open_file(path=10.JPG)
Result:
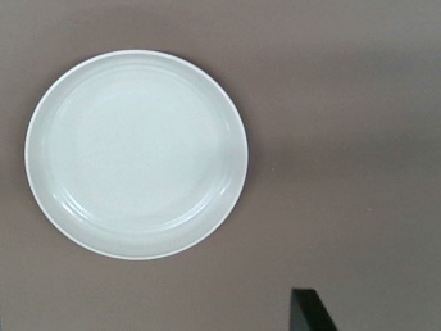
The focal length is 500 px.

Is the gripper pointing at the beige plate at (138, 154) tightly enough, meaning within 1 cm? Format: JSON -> {"estimate": false}
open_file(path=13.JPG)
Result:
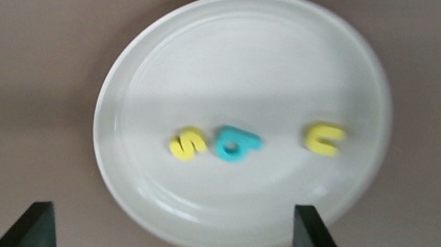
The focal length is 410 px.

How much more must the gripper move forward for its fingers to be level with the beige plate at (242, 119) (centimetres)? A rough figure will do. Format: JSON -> {"estimate_cm": 13}
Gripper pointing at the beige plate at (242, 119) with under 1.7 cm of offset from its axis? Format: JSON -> {"estimate": false}
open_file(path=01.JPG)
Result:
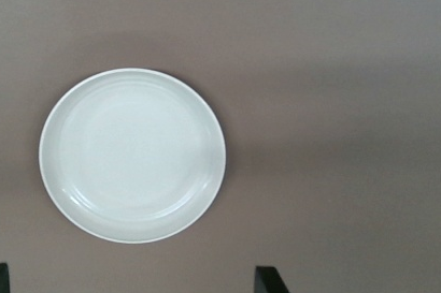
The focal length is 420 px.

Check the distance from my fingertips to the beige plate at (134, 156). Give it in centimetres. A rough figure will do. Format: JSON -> {"estimate_cm": 30}
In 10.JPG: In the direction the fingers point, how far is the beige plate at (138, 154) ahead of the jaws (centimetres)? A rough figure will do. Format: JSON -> {"estimate_cm": 30}
